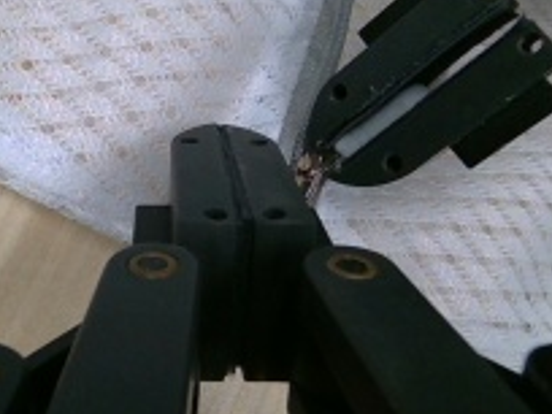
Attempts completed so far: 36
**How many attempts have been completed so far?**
36 attempts have been completed so far.

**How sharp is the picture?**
Somewhat soft and low resolution.

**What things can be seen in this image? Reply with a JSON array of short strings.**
["black gripper in the foreground", "second black gripper", "white textured fabric", "grey strip along the fabric", "small metal piece", "light wood-look surface"]

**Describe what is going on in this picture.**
Two black robot grippers are close together over white textured fabric with a grey strip, with a small metal piece at the tip of one of them.

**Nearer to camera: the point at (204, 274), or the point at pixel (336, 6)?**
The point at (204, 274).

